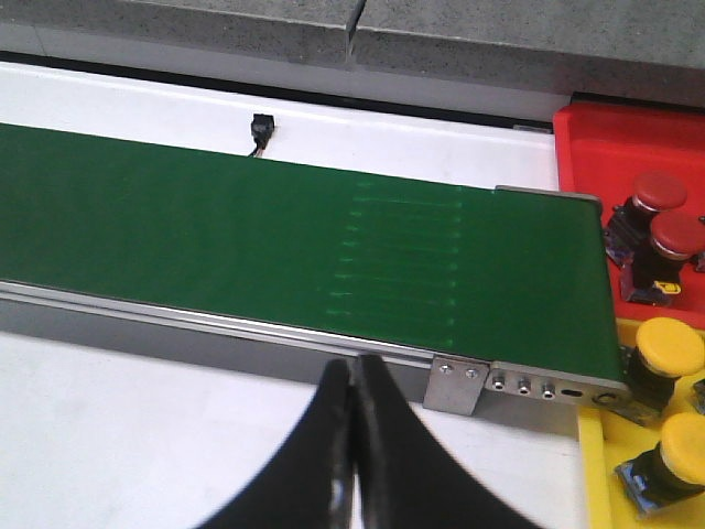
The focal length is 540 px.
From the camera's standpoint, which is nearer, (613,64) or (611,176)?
(613,64)

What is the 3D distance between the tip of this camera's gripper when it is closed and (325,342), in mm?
220

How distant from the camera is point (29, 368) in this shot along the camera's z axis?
1.280 feet

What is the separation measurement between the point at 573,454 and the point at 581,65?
1.111 ft

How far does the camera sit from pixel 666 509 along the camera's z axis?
32.7 centimetres

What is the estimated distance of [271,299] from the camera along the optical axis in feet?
1.134

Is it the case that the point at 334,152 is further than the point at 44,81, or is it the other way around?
the point at 44,81

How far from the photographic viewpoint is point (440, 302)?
1.133ft

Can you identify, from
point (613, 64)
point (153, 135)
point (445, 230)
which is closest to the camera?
point (445, 230)

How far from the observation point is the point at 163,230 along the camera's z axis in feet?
1.251

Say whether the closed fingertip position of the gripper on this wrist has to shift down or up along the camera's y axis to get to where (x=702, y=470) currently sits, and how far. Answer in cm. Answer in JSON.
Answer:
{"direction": "down", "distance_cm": 7.7}

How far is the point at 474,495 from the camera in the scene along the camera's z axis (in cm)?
6.6

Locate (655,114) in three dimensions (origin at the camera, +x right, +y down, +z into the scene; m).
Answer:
(0.294, -0.132, 0.525)

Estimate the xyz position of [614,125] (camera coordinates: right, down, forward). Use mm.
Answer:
(261, -125, 540)

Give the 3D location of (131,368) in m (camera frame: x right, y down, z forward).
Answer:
(-0.156, 0.083, 0.391)

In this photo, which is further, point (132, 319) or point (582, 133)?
point (582, 133)

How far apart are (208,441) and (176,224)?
0.490ft

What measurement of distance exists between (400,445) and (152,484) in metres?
0.315

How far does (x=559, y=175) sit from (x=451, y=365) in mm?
245

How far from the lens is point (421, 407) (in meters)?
0.373

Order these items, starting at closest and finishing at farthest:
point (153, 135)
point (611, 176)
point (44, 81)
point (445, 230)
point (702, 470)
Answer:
point (702, 470), point (445, 230), point (611, 176), point (153, 135), point (44, 81)

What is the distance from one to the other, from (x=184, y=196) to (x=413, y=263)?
0.579 ft

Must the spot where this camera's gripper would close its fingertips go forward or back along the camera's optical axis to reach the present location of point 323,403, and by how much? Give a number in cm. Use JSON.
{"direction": "back", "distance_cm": 2.5}

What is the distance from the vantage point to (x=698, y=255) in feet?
1.470

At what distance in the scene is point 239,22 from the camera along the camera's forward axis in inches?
20.92

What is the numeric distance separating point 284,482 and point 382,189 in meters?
0.350

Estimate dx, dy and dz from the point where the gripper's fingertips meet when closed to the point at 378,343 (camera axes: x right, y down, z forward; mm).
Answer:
(15, 23, 211)
